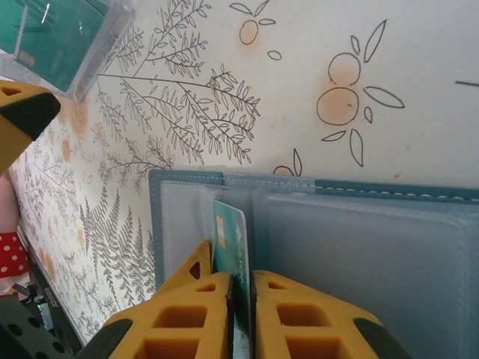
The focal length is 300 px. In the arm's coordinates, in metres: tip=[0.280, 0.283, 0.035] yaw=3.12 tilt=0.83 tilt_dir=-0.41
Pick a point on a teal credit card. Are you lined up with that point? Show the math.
Teal credit card: pixel (230, 238)
Spot straight below the gripper: (272, 270)
Gap right in the picture: about -0.009 m
Gap up in the picture: about 0.013 m
Picture right, in the arm's axes = (cos(yaw), sin(yaw)) = (cos(3.12), sin(3.12)) = (-1.000, 0.022)
Picture up, in the arm's axes = (-sin(yaw), cos(yaw)) = (-0.022, -1.000)
Move = gap right * picture right + gap up * picture up = -0.009 * (-1.000, 0.022) + 0.013 * (-0.022, -1.000) = (0.009, -0.013) m
Target = tip + move = (0.280, 0.283) + (0.009, -0.013) = (0.289, 0.270) m
Distance to move = sqrt(0.009^2 + (-0.013)^2) = 0.016 m
Lined up (within 0.02 m)? 0.016 < 0.02, so yes
